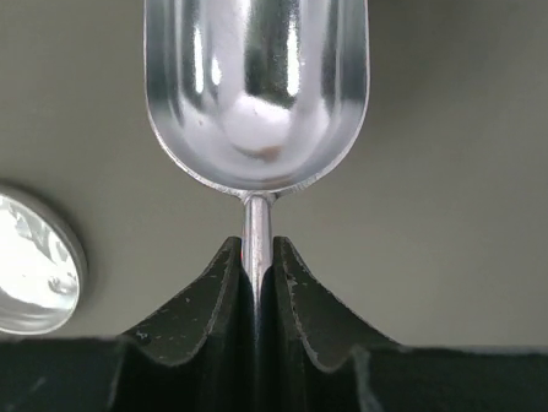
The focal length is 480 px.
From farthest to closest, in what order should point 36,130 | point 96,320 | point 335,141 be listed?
point 96,320 > point 36,130 > point 335,141

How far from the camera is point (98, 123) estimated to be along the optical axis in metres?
0.21

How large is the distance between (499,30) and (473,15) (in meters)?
0.01

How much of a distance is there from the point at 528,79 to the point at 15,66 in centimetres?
20.8

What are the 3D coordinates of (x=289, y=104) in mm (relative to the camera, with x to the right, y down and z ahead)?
(4, -26, 121)

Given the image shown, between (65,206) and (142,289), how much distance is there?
57 mm

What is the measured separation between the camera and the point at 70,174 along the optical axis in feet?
0.74

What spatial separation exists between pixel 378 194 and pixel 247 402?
131 millimetres

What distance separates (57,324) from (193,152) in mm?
179

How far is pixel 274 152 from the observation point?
0.409ft

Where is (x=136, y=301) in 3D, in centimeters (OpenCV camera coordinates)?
(-7.2, 5.0, 25.5)

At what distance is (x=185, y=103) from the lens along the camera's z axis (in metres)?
0.12

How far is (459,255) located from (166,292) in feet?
0.47

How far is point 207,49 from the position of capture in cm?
11.8

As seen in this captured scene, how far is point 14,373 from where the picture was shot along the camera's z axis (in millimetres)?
33

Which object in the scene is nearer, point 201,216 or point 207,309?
point 207,309

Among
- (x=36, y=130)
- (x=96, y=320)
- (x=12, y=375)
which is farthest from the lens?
(x=96, y=320)

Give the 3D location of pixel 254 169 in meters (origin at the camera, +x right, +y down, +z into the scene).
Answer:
(-0.005, -0.010, 0.126)

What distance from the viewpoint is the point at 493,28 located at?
0.17 meters

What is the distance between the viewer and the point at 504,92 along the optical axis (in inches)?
7.00

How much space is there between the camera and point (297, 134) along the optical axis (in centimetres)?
12.4

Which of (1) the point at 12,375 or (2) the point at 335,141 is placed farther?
(2) the point at 335,141

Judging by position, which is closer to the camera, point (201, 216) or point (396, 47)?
point (396, 47)
